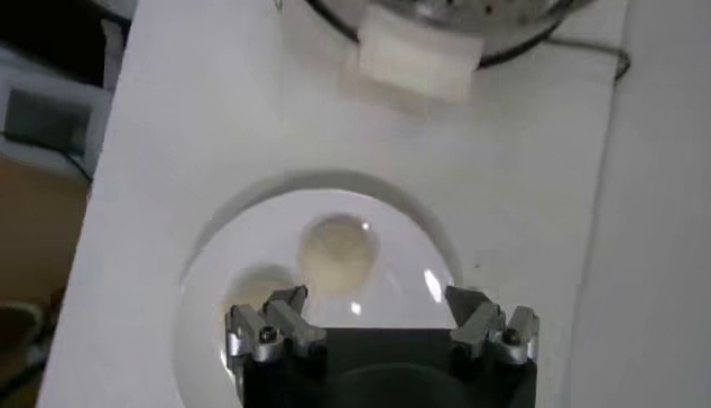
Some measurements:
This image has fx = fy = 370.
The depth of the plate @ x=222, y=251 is 37 cm.
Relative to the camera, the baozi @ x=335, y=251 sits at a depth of 40 cm.
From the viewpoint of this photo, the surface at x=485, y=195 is 43 cm away.
